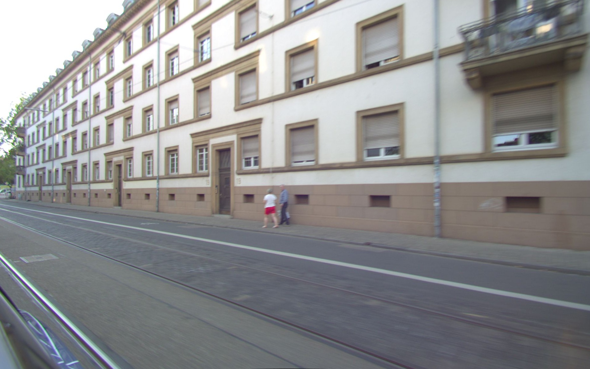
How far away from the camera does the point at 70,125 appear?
35.0 metres

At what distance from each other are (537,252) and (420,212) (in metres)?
3.12

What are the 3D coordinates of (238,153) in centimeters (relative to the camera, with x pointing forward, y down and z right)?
(1563, -149, -264)

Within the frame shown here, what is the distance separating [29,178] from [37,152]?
7909 millimetres

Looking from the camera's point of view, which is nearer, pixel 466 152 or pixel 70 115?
pixel 466 152

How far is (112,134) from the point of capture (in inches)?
1073

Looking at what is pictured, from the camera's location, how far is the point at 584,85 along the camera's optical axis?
7335 mm

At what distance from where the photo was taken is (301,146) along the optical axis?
1319 cm

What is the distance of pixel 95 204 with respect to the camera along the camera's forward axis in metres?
29.4

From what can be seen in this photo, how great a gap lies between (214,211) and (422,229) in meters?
11.0

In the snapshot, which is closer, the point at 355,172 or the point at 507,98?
the point at 507,98

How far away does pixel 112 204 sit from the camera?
26.4m

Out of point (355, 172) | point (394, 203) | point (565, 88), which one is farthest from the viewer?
point (355, 172)

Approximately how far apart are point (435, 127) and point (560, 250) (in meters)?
4.34

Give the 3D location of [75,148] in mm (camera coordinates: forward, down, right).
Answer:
(34414, -3794, -24130)

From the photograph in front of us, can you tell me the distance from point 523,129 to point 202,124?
1500cm

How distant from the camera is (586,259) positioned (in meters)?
6.51

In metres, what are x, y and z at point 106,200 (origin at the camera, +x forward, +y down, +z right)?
(27.53, 1.48, -16.53)

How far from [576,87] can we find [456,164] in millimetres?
3112

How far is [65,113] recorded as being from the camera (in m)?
36.6

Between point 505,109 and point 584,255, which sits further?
point 505,109

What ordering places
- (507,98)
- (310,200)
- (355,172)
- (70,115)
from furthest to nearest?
(70,115)
(310,200)
(355,172)
(507,98)

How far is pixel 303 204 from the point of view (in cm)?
1301
